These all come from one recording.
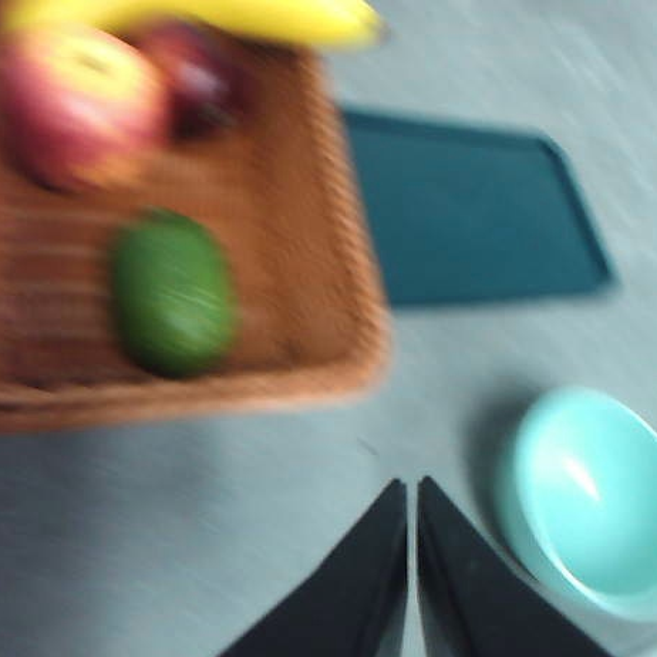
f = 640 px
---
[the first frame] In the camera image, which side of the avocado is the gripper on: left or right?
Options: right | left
right
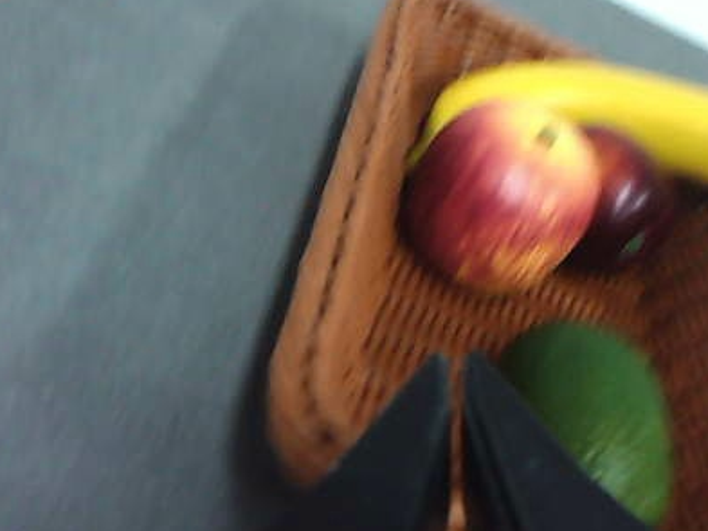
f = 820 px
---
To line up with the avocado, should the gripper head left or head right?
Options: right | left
right
